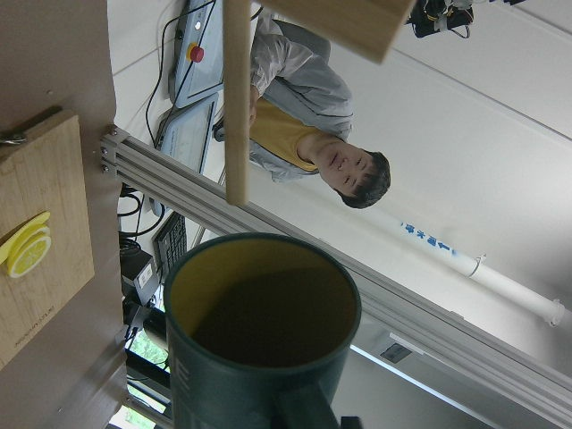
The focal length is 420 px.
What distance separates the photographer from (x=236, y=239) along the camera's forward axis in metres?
0.191

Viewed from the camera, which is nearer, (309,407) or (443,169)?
(309,407)

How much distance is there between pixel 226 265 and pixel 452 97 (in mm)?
2383

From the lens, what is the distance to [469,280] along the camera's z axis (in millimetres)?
2654

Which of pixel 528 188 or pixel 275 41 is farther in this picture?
pixel 528 188

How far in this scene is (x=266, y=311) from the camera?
20.9 cm

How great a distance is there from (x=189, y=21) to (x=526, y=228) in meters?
2.485

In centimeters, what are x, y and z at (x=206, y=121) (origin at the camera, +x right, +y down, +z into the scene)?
(-20.4, -24.3, 105.5)

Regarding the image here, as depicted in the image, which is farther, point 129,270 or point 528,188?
point 528,188

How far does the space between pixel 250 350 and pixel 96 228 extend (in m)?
0.498

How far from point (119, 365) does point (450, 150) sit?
2097 millimetres

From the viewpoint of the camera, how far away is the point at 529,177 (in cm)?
237.4

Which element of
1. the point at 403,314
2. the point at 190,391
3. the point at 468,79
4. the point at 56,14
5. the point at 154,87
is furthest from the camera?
the point at 468,79

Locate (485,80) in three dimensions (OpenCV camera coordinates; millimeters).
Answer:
(1041, -711, 2168)

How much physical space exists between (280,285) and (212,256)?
0.119 ft

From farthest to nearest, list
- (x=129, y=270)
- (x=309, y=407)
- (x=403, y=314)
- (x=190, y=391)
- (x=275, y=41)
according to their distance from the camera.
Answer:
1. (x=275, y=41)
2. (x=129, y=270)
3. (x=403, y=314)
4. (x=190, y=391)
5. (x=309, y=407)

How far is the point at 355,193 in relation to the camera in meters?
1.424

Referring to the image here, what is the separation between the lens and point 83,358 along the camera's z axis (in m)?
0.873

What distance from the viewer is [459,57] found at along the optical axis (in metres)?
2.150

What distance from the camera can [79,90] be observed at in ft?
1.480

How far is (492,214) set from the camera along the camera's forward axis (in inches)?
101.69

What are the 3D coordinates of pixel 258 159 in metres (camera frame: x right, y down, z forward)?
(-0.108, -0.224, 1.621)

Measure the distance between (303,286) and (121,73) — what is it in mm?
623
